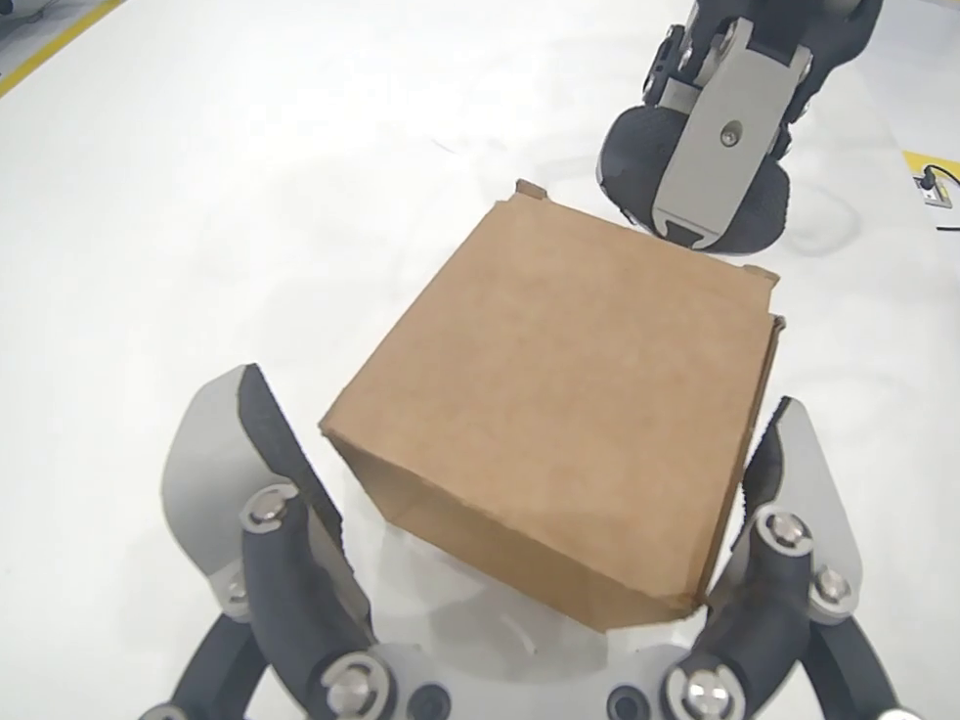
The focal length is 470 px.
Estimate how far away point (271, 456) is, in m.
0.08
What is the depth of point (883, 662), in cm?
15.1
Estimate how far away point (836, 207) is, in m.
0.28
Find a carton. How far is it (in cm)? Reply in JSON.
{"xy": [565, 384], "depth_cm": 10.4}
